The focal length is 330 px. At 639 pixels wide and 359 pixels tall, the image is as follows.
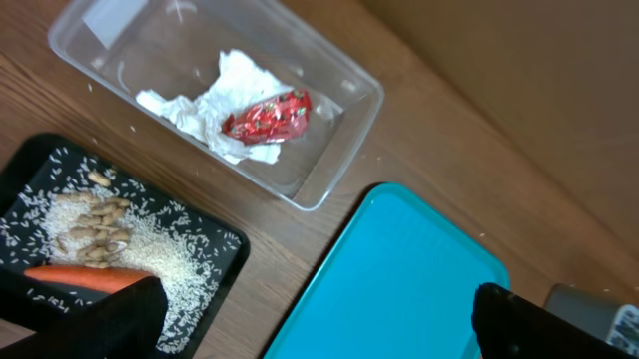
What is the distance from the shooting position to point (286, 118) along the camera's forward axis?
40.7cm

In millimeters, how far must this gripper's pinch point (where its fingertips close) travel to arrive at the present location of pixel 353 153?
296

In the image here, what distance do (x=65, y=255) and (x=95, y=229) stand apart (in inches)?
1.68

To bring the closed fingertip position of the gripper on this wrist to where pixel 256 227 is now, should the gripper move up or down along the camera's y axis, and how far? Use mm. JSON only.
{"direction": "down", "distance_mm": 31}

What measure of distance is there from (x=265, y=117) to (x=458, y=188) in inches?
13.58

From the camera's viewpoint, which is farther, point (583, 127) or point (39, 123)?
point (583, 127)

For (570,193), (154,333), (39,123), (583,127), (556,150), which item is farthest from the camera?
(570,193)

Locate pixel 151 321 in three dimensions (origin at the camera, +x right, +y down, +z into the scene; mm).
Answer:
(-47, 39, 88)

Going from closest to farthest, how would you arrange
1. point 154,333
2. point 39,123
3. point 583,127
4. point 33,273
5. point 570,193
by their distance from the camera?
point 154,333 < point 33,273 < point 39,123 < point 583,127 < point 570,193

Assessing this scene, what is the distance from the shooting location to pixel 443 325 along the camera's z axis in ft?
1.691

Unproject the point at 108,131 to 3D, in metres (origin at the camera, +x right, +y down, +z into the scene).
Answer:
(-0.263, -0.061, 0.397)

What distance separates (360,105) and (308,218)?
174 millimetres

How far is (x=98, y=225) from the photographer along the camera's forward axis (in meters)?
0.372

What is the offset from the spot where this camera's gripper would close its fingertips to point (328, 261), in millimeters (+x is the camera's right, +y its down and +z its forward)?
(11, 82, 367)

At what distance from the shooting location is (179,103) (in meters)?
0.394

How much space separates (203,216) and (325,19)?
0.340 meters

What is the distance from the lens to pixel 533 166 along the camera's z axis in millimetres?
593

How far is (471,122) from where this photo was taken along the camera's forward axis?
0.558 m

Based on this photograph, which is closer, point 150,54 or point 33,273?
point 33,273

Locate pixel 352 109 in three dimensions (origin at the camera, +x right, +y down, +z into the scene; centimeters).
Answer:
(4.4, -10.0, 45.5)

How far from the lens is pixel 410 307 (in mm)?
501

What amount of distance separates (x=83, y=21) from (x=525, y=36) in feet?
1.655

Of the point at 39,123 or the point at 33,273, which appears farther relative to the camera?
the point at 39,123

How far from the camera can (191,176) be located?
422mm

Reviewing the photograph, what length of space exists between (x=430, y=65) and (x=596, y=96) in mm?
228

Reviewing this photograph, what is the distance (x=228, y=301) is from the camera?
0.425m

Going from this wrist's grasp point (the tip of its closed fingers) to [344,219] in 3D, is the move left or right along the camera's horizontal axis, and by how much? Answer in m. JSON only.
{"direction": "right", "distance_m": 0.035}
